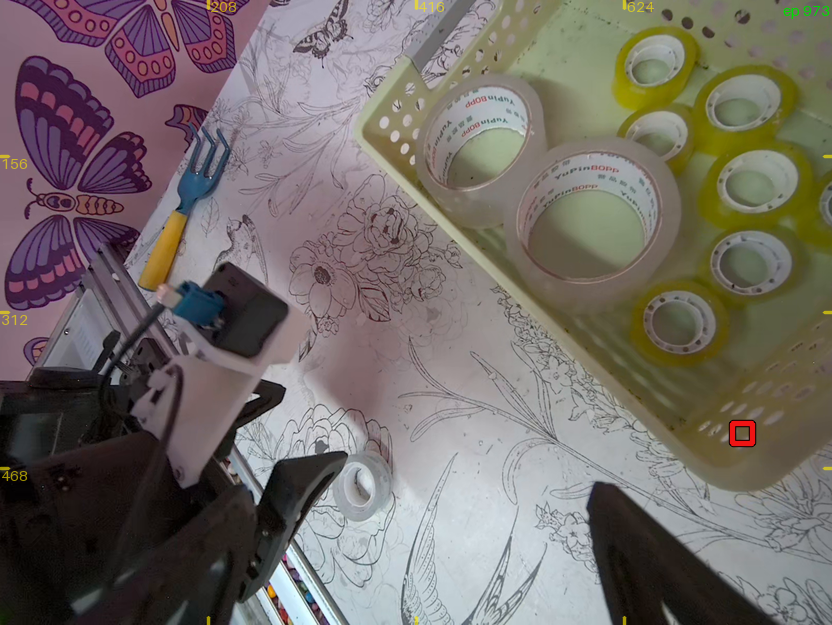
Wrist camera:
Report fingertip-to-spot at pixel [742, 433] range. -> 0.155 meters
